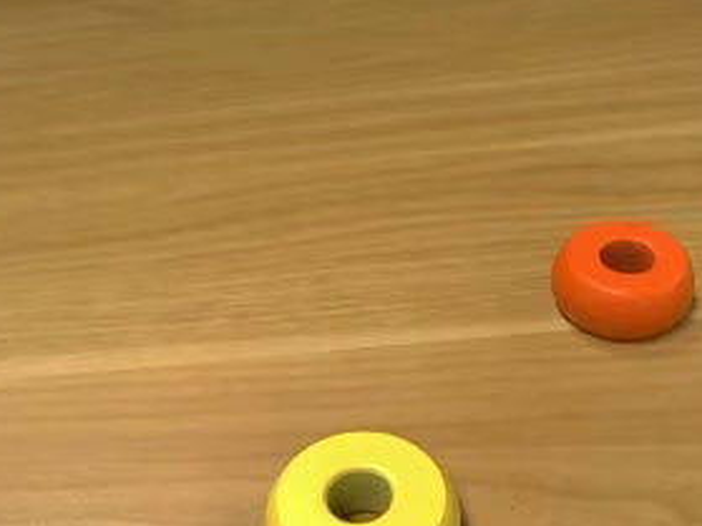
1. Please tell me the depth of pixel x=657, y=466 as seen from the camera.
a) 43 centimetres b) 26 centimetres c) 70 centimetres d) 115 centimetres
b
2. What's the camera depth reading for pixel x=595, y=28?
a) 11 centimetres b) 47 centimetres c) 23 centimetres
b
3. Now find how far pixel x=142, y=13 is from pixel x=673, y=134.
a) 109 centimetres b) 43 centimetres c) 69 centimetres d) 27 centimetres
d
4. What's the camera depth reading for pixel x=700, y=147?
a) 19 centimetres b) 81 centimetres c) 39 centimetres
c
